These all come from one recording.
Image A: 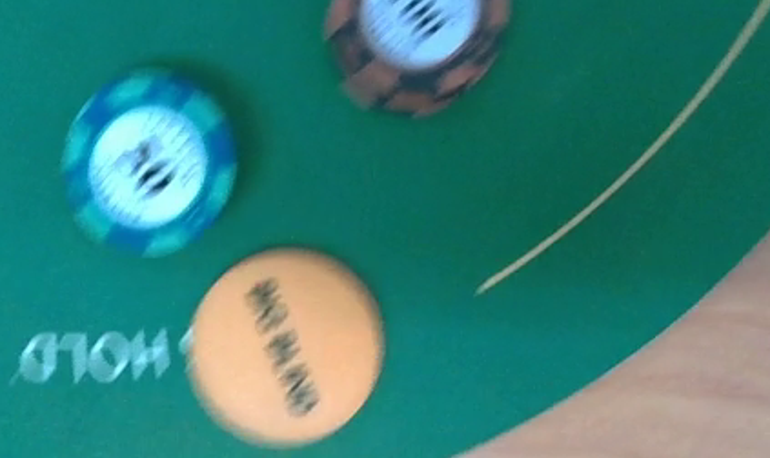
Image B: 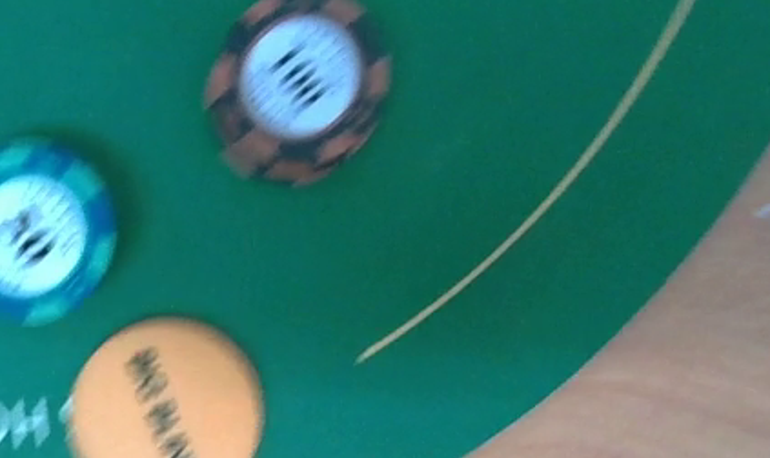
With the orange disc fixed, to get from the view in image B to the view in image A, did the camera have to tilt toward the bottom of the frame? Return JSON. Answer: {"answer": "yes"}
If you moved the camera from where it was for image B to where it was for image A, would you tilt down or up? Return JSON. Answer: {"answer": "down"}
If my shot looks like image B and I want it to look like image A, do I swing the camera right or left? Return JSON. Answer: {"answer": "left"}
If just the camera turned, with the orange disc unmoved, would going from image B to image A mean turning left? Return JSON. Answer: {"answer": "yes"}
